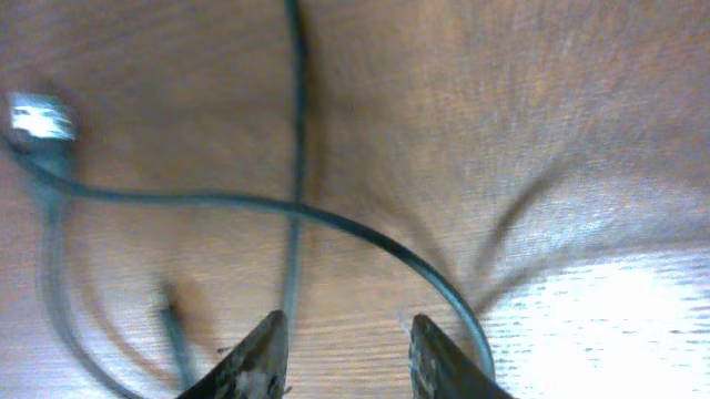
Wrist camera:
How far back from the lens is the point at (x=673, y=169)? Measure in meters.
0.100
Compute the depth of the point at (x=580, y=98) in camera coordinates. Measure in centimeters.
10.1
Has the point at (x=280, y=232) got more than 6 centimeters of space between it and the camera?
yes
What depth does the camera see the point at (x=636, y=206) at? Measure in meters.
0.104
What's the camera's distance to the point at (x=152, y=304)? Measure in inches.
5.9
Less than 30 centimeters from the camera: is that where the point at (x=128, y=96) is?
yes
